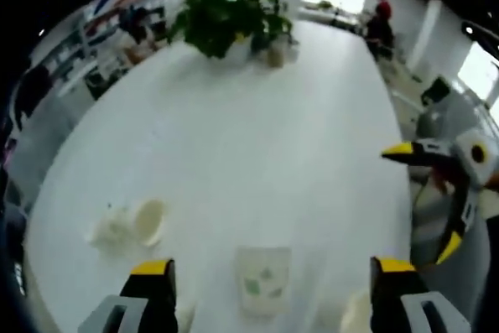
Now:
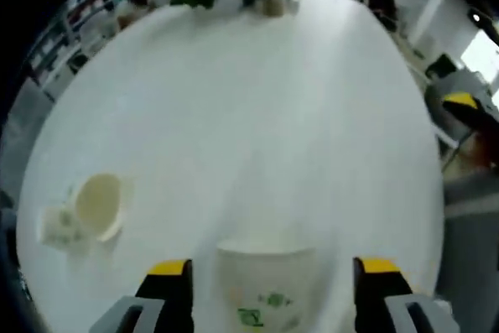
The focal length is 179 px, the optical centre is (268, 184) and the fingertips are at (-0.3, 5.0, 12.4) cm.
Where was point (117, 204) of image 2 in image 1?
[160, 220]
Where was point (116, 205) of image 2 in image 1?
[159, 221]
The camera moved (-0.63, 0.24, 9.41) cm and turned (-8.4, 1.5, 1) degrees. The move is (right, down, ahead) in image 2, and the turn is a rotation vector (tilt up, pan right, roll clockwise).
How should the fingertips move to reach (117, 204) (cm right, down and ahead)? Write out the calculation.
Same point in image 1: (160, 220)
Lens distortion: too large to triangulate
Estimated depth ≈ 15.2 cm
Right of the camera ≈ -17.5 cm
Down from the camera ≈ 2.3 cm
From the fingertips = (right, down, depth) - fingertips = (-17.5, 2.3, 15.2) - (-0.3, 5.0, 12.4) = (-17.2, -2.7, 2.8) cm
Is that point where the fingertips would close? no
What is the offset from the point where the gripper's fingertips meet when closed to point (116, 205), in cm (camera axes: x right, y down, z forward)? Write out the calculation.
Same point in image 1: (159, 221)
Lens distortion: too large to triangulate
Estimated depth ≈ 15.1 cm
Right of the camera ≈ -17.6 cm
Down from the camera ≈ 2.4 cm
From the fingertips = (right, down, depth) - fingertips = (-17.6, 2.4, 15.1) - (-0.3, 5.0, 12.4) = (-17.3, -2.6, 2.7) cm
Is that point where the fingertips would close? no
